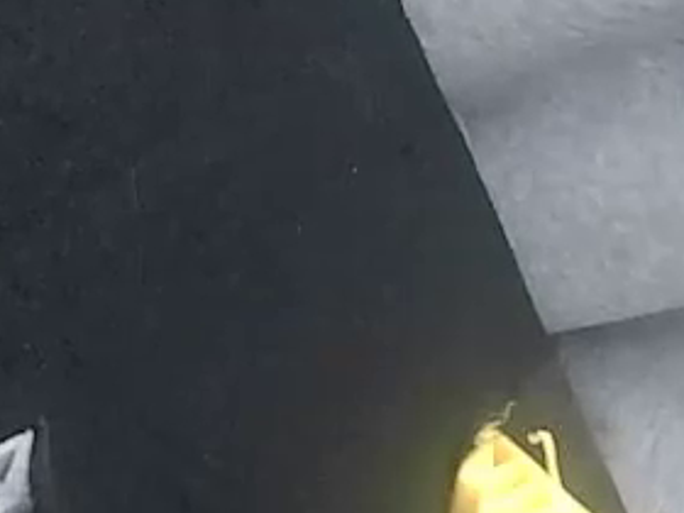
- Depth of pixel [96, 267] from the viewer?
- 27.1 centimeters.
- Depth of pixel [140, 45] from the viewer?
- 30.3 centimeters.
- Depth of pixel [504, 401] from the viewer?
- 40.1 centimeters.
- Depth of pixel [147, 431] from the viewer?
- 27.0 centimeters.
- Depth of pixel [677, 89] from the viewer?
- 44.1 centimeters.
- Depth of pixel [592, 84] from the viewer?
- 45.9 centimeters.
